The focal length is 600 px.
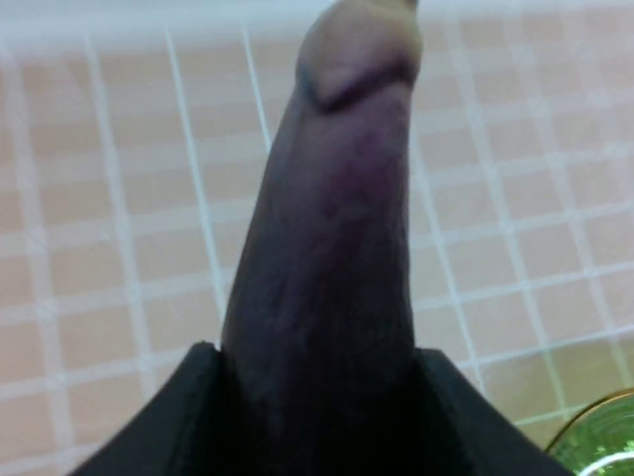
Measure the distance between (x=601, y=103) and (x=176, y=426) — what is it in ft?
1.216

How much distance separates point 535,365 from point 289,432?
271 mm

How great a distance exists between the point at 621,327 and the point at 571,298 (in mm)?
34

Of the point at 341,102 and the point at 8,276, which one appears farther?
the point at 8,276

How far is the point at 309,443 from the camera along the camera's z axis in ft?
0.311

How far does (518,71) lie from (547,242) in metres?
0.106

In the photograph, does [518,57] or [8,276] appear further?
[518,57]

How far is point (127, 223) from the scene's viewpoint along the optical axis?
29.8cm

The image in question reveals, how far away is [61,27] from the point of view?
0.307 metres

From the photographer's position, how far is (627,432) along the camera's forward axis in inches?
11.95

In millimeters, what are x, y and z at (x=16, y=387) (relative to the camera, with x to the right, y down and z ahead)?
(-146, 73, 287)

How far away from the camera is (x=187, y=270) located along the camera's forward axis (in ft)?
0.982

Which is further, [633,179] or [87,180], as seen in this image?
[633,179]

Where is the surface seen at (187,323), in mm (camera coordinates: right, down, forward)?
(-65, 43, 298)

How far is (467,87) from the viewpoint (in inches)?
14.07

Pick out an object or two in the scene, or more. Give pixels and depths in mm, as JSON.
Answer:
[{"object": "held eggplant", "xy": [340, 219], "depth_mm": 98}]

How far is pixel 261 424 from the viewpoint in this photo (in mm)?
97

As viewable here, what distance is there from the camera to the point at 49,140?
0.974ft
